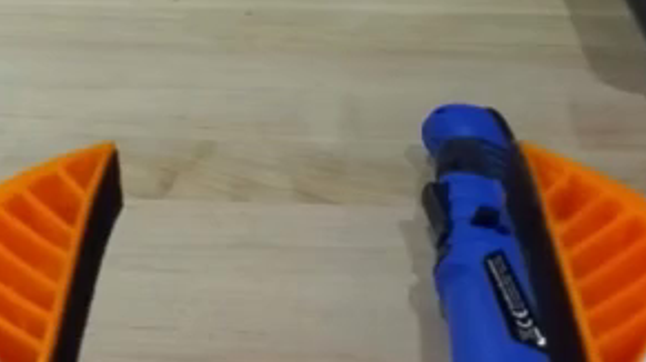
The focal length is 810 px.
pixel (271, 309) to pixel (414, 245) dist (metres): 0.075
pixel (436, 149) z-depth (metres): 0.401
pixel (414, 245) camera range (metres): 0.387
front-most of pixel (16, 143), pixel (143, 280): pixel (143, 280)
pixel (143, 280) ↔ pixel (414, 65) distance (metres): 0.218
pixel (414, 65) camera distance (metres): 0.494
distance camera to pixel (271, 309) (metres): 0.359
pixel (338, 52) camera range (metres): 0.504
